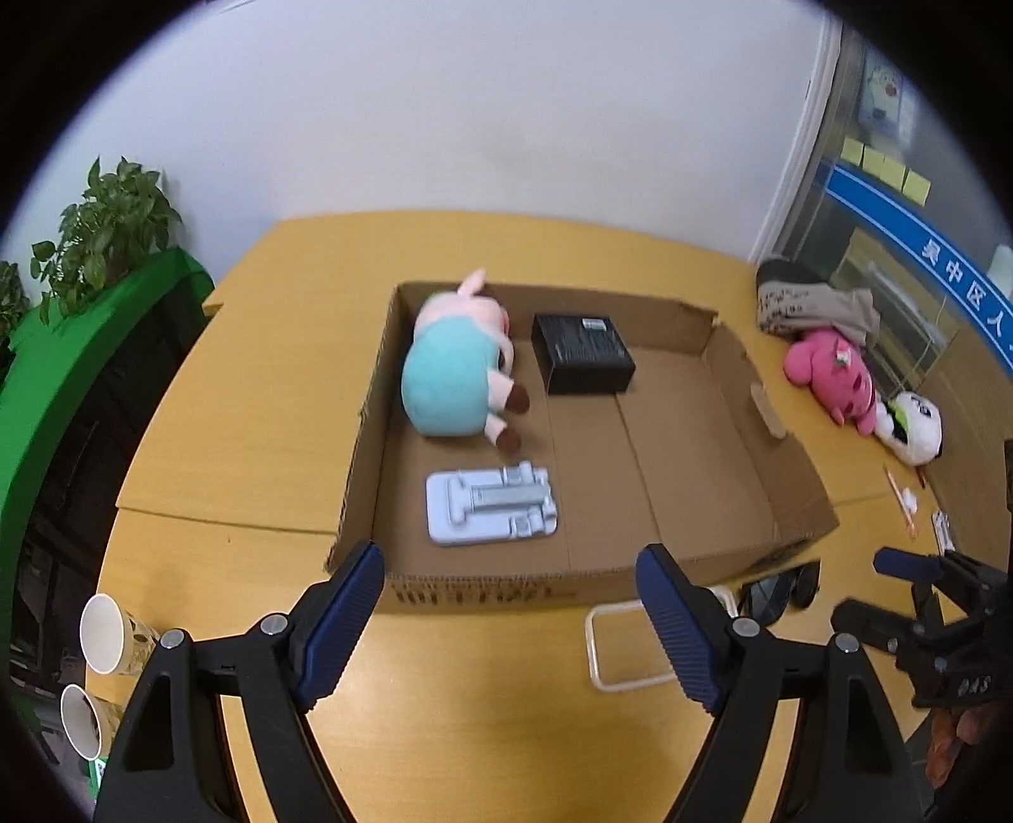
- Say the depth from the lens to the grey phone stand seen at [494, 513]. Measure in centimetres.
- The distance from the camera to the grey phone stand seen at [494, 513] is 31 cm.
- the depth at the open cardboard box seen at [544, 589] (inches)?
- In camera coordinates, the open cardboard box seen at [544, 589] has a depth of 9 in.
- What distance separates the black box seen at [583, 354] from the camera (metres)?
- The depth of the black box seen at [583, 354] is 0.41 m.
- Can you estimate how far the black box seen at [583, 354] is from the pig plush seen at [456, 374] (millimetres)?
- The straight-line distance between the pig plush seen at [456, 374] and the black box seen at [583, 354] is 161 mm.
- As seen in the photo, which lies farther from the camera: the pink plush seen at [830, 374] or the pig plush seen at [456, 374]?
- Seen from the camera, of the pink plush seen at [830, 374] and the pig plush seen at [456, 374] the further one is the pink plush.
